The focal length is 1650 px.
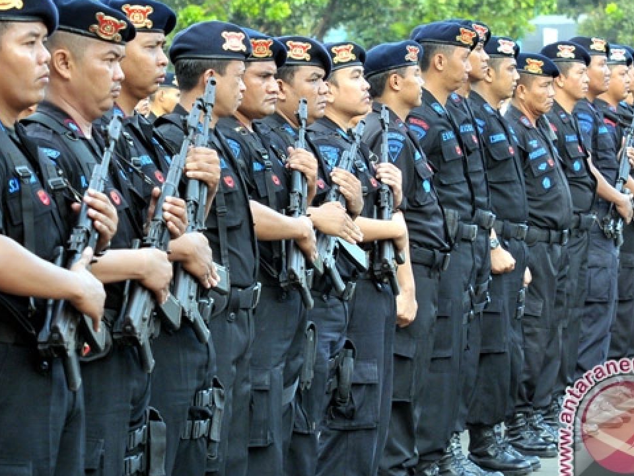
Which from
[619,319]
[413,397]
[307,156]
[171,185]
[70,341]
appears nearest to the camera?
[70,341]

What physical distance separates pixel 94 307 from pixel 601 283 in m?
7.27

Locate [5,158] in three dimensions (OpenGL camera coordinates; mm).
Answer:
(-854, 216, -4523)

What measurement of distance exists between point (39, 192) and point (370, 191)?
10.4 feet

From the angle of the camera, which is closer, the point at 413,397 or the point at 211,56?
the point at 211,56

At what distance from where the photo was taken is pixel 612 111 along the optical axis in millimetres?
12167

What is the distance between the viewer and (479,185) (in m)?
8.89

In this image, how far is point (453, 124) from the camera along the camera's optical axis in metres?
8.77

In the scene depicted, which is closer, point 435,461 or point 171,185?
point 171,185

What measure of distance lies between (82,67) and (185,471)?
60.0 inches

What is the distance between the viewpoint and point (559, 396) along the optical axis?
10947mm

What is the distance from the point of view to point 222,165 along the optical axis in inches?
244

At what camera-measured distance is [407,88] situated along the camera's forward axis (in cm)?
830

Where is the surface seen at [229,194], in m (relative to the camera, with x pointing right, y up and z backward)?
(-0.33, 0.16, -6.14)

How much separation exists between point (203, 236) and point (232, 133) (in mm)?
1065

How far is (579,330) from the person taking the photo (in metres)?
11.0

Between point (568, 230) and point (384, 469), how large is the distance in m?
2.73

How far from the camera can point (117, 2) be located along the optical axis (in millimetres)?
5972

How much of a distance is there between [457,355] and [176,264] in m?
3.39

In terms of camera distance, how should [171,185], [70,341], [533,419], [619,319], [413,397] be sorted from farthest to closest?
[619,319] → [533,419] → [413,397] → [171,185] → [70,341]

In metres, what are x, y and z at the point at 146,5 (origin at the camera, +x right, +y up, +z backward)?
(-0.61, 0.83, -5.90)

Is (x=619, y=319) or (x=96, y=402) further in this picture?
(x=619, y=319)

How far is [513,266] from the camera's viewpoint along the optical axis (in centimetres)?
929
